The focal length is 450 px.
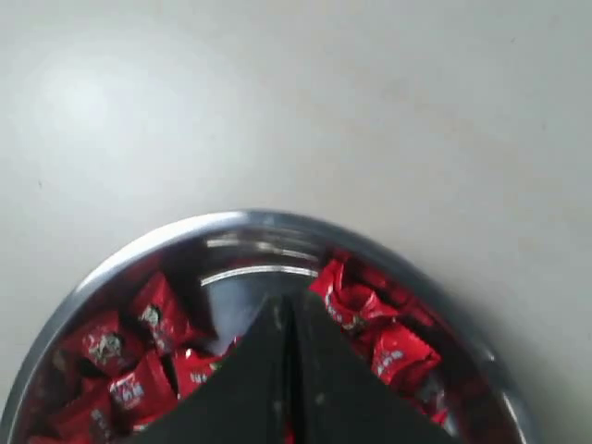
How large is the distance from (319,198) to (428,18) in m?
0.107

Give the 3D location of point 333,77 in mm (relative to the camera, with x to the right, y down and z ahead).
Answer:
(21, -65, 241)

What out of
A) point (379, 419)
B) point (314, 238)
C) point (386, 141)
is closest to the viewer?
point (379, 419)

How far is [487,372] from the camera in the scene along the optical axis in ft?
0.553

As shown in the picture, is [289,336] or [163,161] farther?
[163,161]

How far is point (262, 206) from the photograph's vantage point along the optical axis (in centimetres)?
23.8

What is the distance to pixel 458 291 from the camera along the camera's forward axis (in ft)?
0.688

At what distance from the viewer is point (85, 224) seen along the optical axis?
10.31 inches

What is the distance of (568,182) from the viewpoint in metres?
0.207

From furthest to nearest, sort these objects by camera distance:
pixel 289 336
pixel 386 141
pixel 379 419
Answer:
pixel 386 141 → pixel 289 336 → pixel 379 419

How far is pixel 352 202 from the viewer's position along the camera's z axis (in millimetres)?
228

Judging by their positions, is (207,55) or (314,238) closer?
(314,238)

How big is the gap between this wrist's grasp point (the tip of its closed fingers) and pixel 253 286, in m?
0.109

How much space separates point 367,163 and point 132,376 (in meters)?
0.153

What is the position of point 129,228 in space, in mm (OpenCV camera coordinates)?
(-92, 16, 255)

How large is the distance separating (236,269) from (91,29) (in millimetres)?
181

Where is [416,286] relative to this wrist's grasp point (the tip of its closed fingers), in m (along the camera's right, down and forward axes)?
(0.048, 0.001, 0.058)

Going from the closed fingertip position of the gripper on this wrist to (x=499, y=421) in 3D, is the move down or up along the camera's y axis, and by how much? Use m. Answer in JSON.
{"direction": "down", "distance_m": 0.048}

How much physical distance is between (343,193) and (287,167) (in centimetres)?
3.3

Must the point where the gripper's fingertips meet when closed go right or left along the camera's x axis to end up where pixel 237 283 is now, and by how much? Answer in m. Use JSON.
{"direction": "left", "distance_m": 0.028}

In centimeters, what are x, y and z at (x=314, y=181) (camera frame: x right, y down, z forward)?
(1.0, -1.0, 23.4)

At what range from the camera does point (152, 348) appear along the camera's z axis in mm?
222

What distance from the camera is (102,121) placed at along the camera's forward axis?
0.272 m

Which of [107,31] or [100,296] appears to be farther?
[107,31]

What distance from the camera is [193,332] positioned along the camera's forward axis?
0.718 ft

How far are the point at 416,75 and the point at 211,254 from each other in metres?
0.135

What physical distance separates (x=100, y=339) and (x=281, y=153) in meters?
0.127
